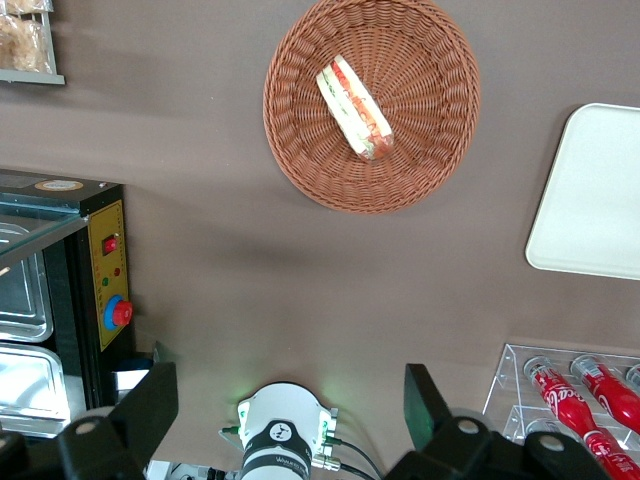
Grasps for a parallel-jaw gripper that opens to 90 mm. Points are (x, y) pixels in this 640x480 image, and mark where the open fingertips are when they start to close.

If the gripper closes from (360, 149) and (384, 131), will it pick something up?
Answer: No

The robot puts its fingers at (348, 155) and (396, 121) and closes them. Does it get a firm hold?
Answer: Yes

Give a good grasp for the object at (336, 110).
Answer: [[340, 142], [388, 108]]

